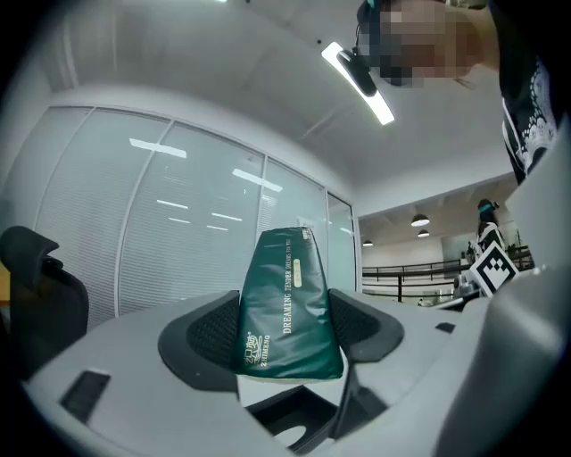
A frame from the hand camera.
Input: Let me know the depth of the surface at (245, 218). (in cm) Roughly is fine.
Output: 121 centimetres.
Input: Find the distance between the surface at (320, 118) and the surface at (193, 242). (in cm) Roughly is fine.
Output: 271 centimetres.
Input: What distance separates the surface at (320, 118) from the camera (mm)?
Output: 1989 millimetres.
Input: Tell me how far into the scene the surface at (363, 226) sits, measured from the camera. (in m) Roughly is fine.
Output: 5.36 metres.
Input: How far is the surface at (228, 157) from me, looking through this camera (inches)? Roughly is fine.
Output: 48 inches.
